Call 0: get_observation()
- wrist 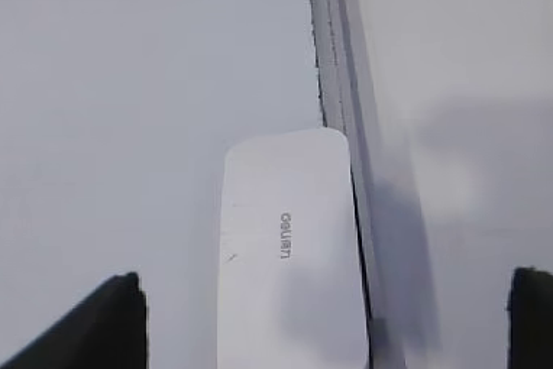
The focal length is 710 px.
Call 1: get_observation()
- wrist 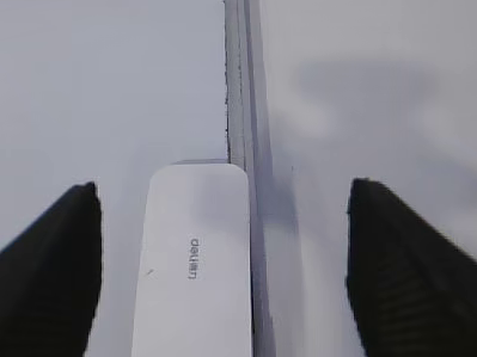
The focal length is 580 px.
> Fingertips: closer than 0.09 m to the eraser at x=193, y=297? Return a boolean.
false
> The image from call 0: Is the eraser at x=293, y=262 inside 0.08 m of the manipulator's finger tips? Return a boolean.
false
